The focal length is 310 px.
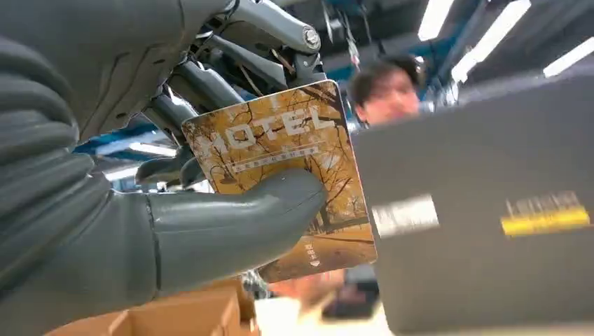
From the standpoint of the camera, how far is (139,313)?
23.4 centimetres
